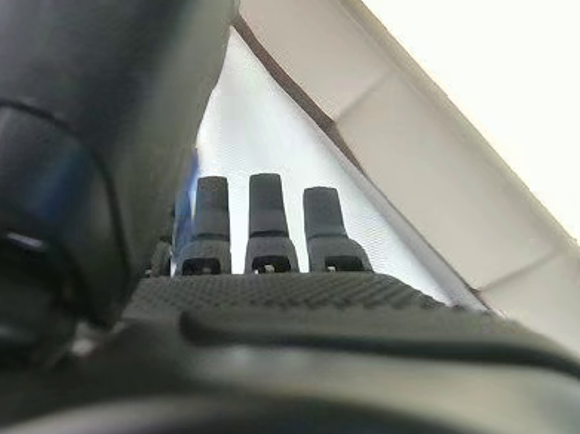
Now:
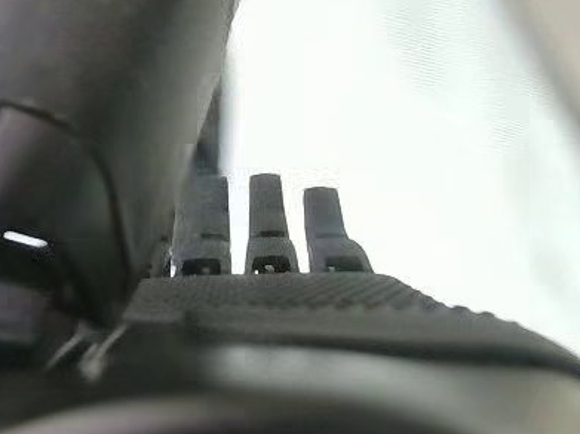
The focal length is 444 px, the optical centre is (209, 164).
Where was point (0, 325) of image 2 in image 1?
on the gripper
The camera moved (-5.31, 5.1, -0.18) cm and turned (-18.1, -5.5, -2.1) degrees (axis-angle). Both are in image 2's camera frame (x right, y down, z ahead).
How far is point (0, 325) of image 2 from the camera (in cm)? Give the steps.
In image 1: it moves with the camera, so can't triangulate
Estimated depth: about 5.4 cm
